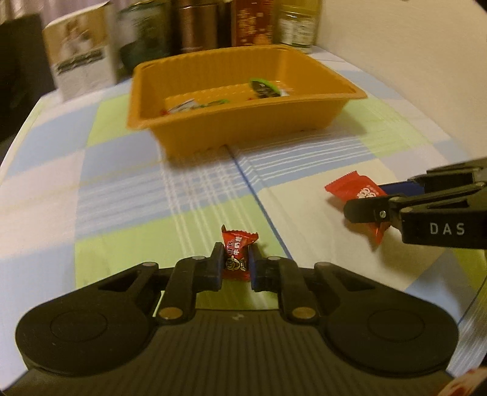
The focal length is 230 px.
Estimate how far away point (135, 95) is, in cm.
21.6
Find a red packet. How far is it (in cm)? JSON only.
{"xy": [237, 241], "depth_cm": 15.1}
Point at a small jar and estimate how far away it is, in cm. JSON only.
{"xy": [296, 21], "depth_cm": 45.0}
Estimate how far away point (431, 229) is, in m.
0.086
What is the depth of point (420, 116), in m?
0.355
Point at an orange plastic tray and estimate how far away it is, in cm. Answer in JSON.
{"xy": [205, 76], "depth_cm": 33.7}
